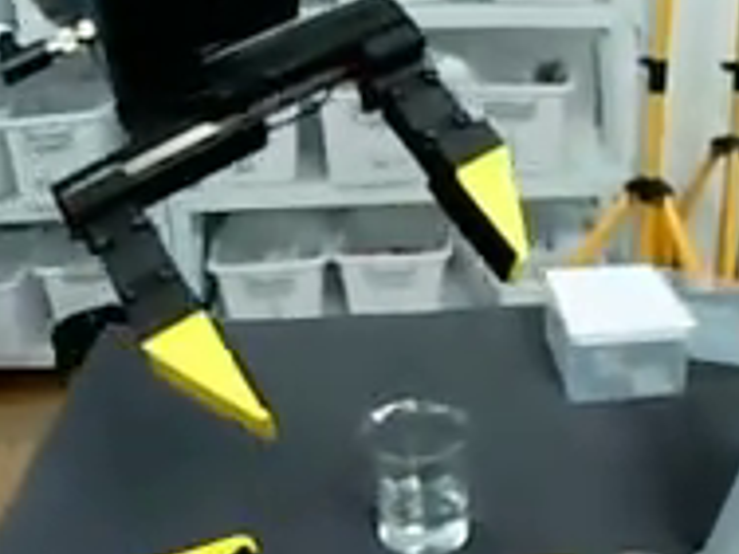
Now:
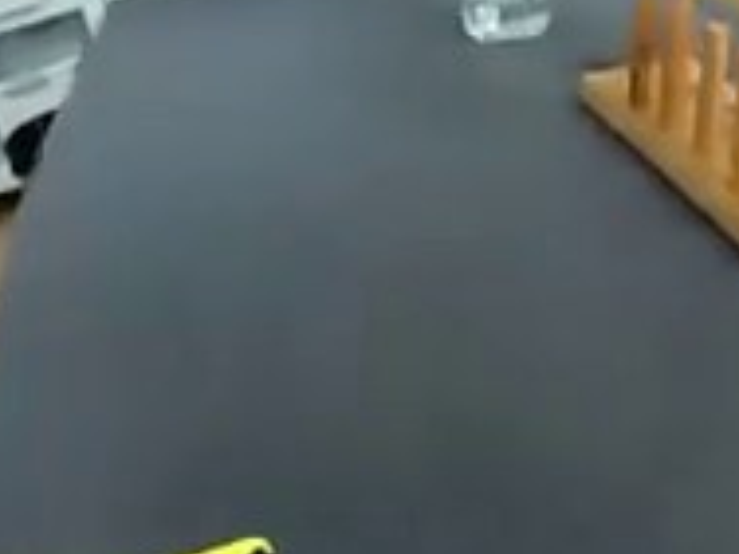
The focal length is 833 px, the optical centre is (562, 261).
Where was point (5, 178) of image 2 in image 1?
[52, 361]
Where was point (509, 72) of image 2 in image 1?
out of view
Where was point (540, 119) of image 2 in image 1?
out of view
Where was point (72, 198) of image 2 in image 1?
out of view
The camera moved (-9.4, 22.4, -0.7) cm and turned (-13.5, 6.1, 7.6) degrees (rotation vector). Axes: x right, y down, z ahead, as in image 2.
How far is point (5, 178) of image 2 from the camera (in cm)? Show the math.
Match in image 1: (52, 361)
Lens distortion: too large to triangulate
Estimated depth ≈ 178.8 cm
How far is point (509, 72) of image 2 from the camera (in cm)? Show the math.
Match in image 1: out of view, so can't triangulate
Estimated depth ≈ 48.1 cm
